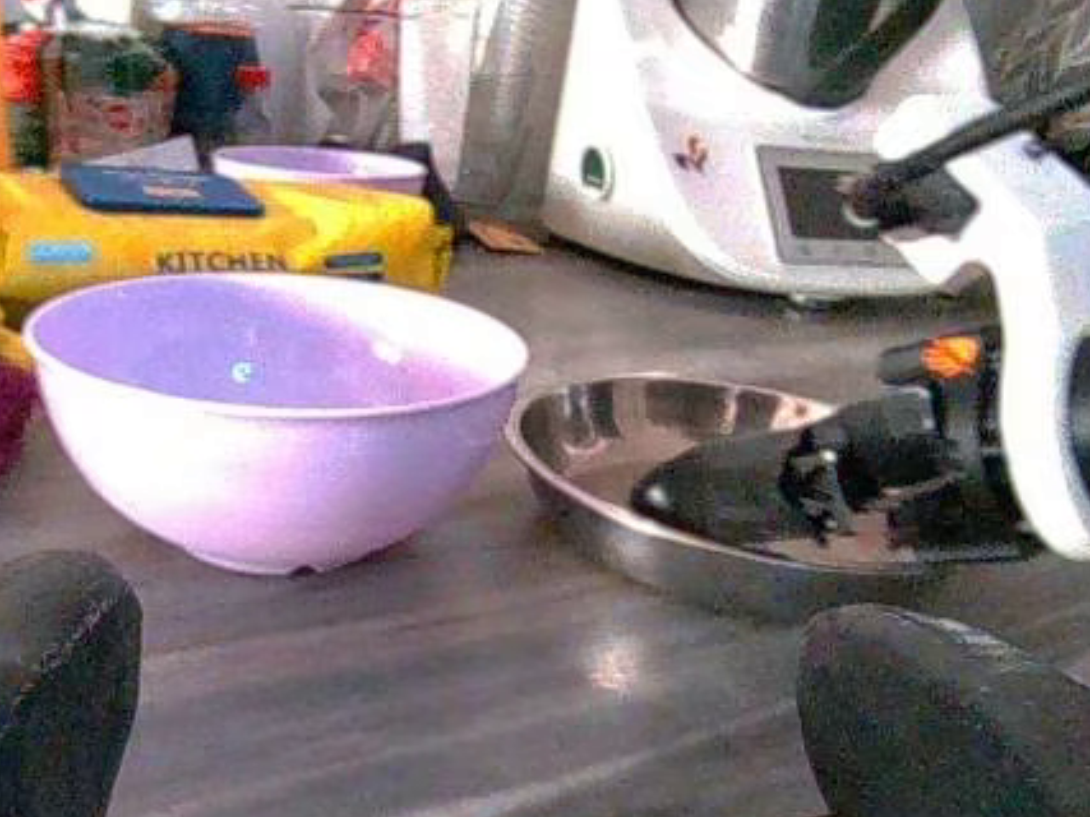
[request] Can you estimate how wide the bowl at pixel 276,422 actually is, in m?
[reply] About 0.120m.
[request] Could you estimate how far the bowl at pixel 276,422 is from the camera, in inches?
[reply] About 9.7in.
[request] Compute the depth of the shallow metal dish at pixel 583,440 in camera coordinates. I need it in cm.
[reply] About 36.3cm.
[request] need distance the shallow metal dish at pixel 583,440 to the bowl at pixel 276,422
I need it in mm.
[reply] About 150mm.
